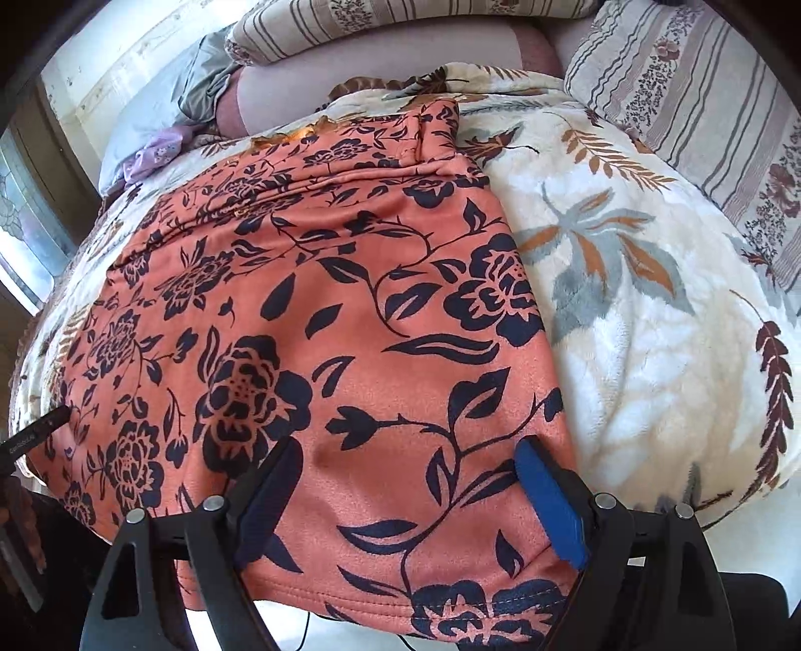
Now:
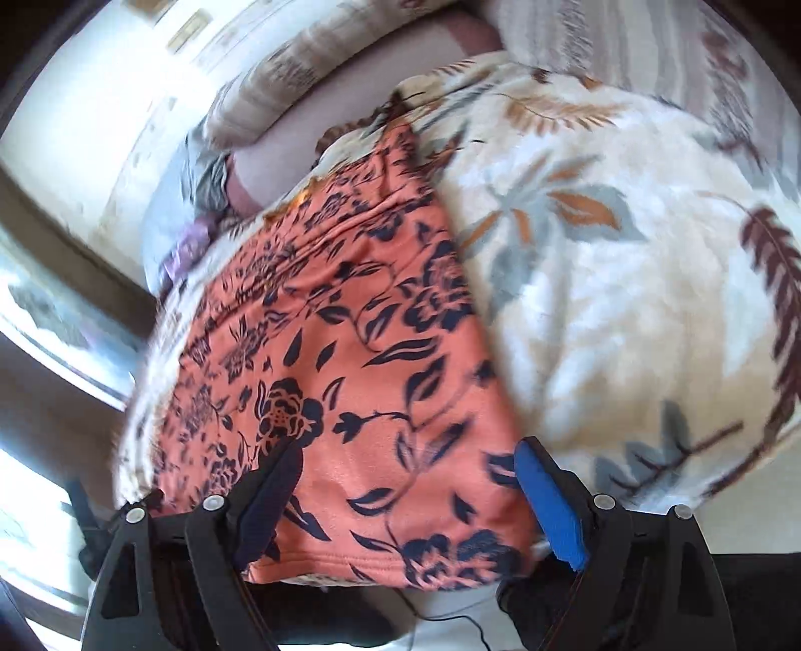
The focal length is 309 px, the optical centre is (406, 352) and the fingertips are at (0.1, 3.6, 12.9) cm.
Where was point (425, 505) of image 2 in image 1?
[458, 547]
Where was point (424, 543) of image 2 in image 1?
[447, 590]
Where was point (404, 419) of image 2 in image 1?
[444, 436]
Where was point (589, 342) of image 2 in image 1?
[647, 396]
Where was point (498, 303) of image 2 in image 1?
[563, 326]
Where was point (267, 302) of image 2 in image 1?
[242, 229]
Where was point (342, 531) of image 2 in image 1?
[323, 564]
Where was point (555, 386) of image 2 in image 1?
[615, 432]
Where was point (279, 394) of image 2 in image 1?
[248, 356]
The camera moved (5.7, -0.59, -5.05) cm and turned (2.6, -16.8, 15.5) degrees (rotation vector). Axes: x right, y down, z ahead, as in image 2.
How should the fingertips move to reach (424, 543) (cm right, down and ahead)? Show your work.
In image 1: (447, 590)
Lens distortion: too large to triangulate
Depth by eye ≈ 11.9 cm
Right of the camera ≈ 0.8 cm
Down from the camera ≈ 8.5 cm
From the fingertips = (right, down, depth) − fingertips = (0.8, 8.5, 11.9) − (0.1, 3.6, 12.9) = (0.7, 4.9, -1.0) cm
Would the fingertips close on that exact spot? no
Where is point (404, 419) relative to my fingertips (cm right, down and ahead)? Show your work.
In image 1: (444, 436)
Lens distortion: small
Without the rotation = (444, 436) rotated by (-2.6, 16.8, -15.5) degrees = (569, 432)
Disparity in x = 569 − 404 = 165 px
Pixels from centre = 569 − 406 = 163 px
Depth = (focal length × move right − pixels from centre × move ahead) / disparity = (309 × 5.7 − 163 × (-5.05)) / 165 = (1761.3 − (-823.15)) / 165 = 2584.45 / 165 = 15.7 cm
Right of the camera = (x − centre x) × depth / focal length = (404 − 406) × 15.7 / 309 = -0.1 cm
Down from the camera = (y − centre y) × depth / focal length = (419 − 352) × 15.7 / 309 = 3.4 cm
From the fingertips = (right, down, depth) − fingertips = (-0.1, 3.4, 15.7) − (0.1, 3.6, 12.9) = (-0.2, -0.2, 2.8) cm
Would the fingertips close on that exact spot? no
